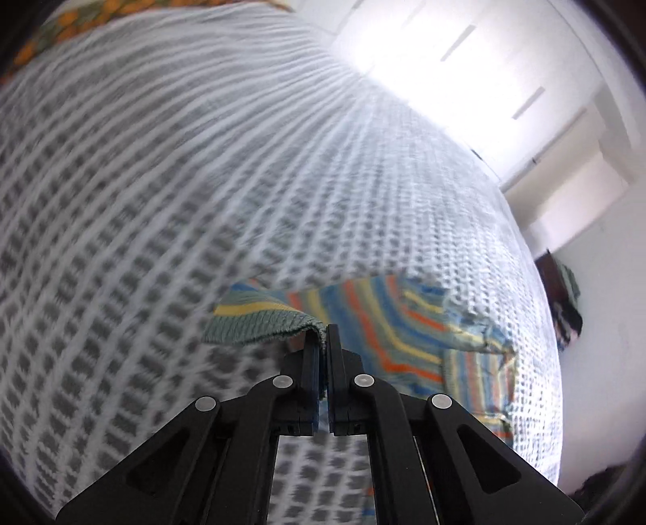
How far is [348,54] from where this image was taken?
1.707 ft
